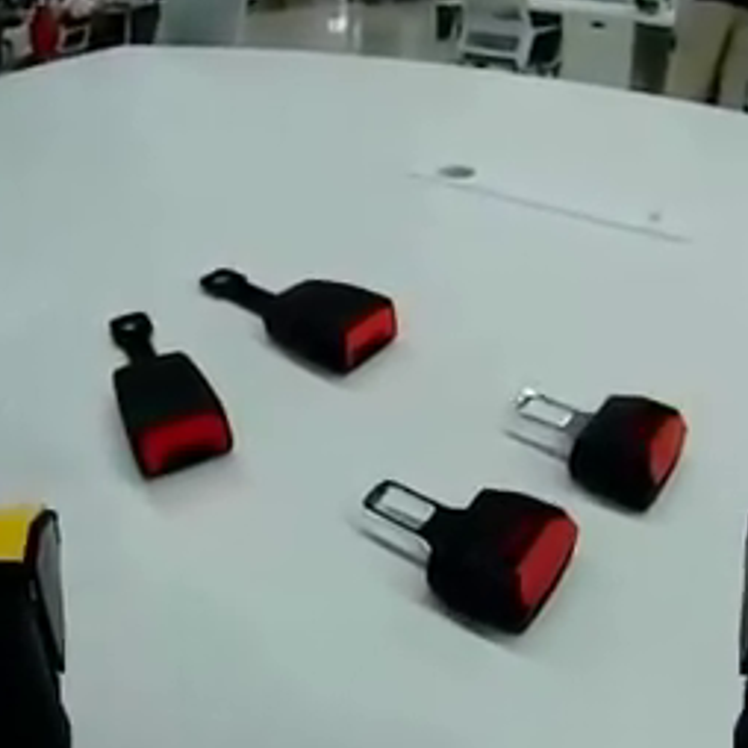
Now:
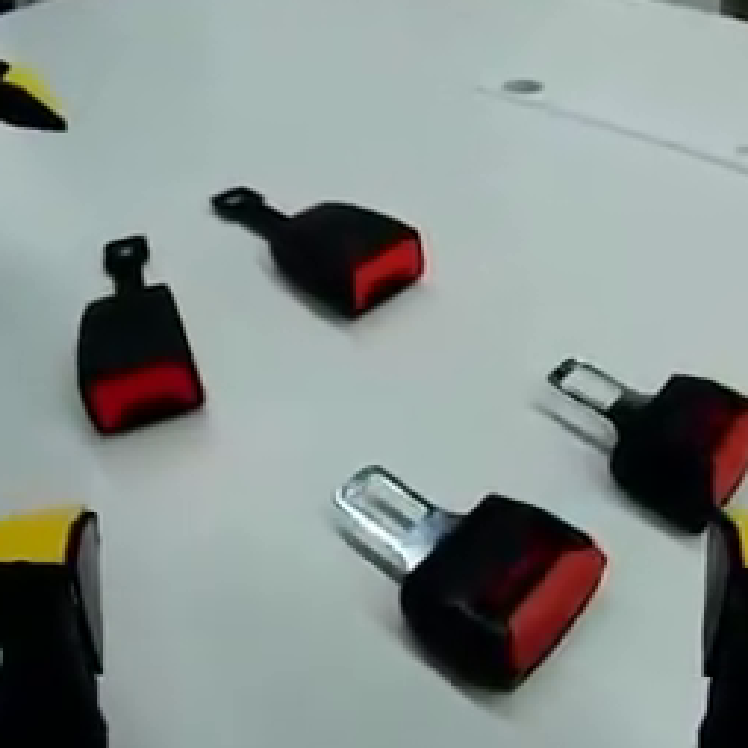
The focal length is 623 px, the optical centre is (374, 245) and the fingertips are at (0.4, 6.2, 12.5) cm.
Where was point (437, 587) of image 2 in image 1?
[457, 556]
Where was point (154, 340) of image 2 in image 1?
[186, 395]
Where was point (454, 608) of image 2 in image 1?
[473, 567]
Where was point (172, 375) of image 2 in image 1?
[207, 423]
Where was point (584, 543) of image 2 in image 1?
[562, 515]
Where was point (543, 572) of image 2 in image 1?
[535, 536]
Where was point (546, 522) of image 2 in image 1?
[530, 503]
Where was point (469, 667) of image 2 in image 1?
[486, 615]
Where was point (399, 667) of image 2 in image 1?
[426, 623]
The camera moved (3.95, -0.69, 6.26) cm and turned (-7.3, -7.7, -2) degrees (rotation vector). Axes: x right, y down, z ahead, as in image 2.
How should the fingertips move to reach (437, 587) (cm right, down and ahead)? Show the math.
Match in image 1: (457, 556)
Lens distortion: large, but it mostly cancels out here
With the camera's turn undone = (457, 556) rotated by (7.3, 7.7, 2) degrees = (528, 473)
Disparity in y = 473 − 587 = -114 px
Pixels from centre = 473 − 245 = 228 px
Depth = (focal length × move down − pixels from centre × move ahead) / disparity = (623 × (-0.69) − 228 × 6.26) / (-114) = (-429.87 − 1427.28) / (-114) = -1857.15 / (-114) = 16.3 cm
Right of the camera ≈ 1.8 cm
Down from the camera ≈ 10.1 cm
From the fingertips = (right, down, depth) − fingertips = (1.8, 10.1, 16.3) − (0.4, 6.2, 12.5) = (1.4, 3.9, 3.8) cm
If I closed now, would that point be between the fingertips? no
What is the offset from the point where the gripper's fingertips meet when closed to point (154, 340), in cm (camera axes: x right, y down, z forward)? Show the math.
Match in image 1: (186, 395)
Lens distortion: small
With the camera's turn undone = (186, 395) rotated by (7.3, 7.7, 2) degrees = (274, 305)
Disparity in x = 274 − 154 = 120 px
Pixels from centre = 274 − 374 = -100 px
Depth = (focal length × move right − pixels from centre × move ahead) / disparity = (623 × 3.95 − (-100) × 6.26) / 120 = (2460.85 − (-626)) / 120 = 3086.85 / 120 = 25.7 cm
Right of the camera ≈ -9.6 cm
Down from the camera ≈ 4.1 cm
From the fingertips = (right, down, depth) − fingertips = (-9.6, 4.1, 25.7) − (0.4, 6.2, 12.5) = (-10.0, -2.1, 13.2) cm
If I closed now, would that point be between the fingertips? no
